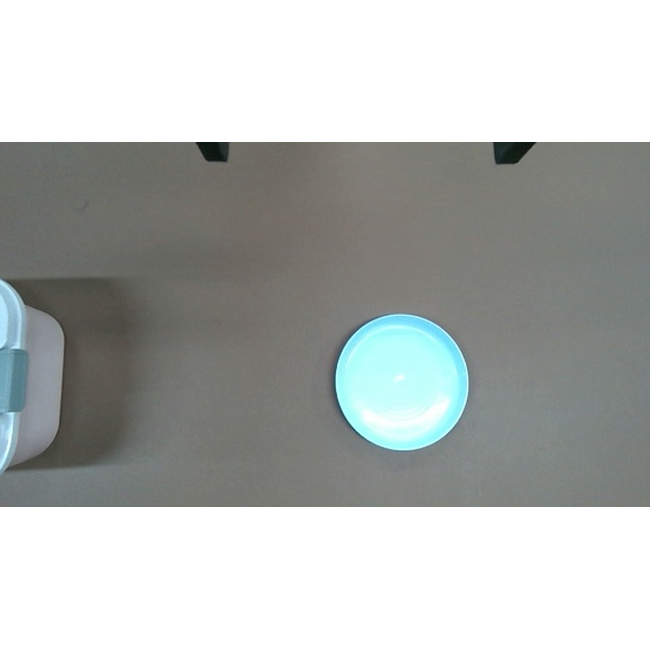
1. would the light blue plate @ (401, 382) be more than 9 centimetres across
yes
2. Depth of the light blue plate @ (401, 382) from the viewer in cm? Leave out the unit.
62.7
